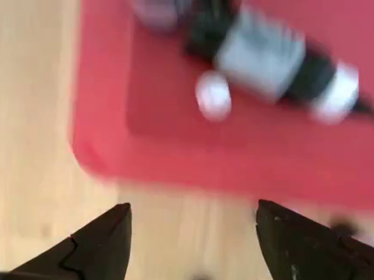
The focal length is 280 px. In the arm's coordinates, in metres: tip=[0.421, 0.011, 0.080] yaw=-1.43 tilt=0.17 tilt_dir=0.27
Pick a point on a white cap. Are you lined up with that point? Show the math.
White cap: pixel (213, 94)
Spot straight below the gripper: (184, 165)
Error right in the image ~ 0.015 m
Error up in the image ~ 0.046 m
Image right, in the arm's axes = (cos(yaw), sin(yaw)) = (cos(-1.43), sin(-1.43)) = (0.140, -0.990)
Image up, in the arm's axes = (-sin(yaw), cos(yaw)) = (0.990, 0.140)
Move = error right * image right + error up * image up = 0.015 * (0.140, -0.990) + 0.046 * (0.990, 0.140) = (0.048, -0.008) m
Target = tip + move = (0.421, 0.011) + (0.048, -0.008) = (0.469, 0.003) m
Distance to move = sqrt(0.048**2 + (-0.008)**2) = 0.049 m
Lined up (within 0.02 m)? 0.049 >= 0.02, so no
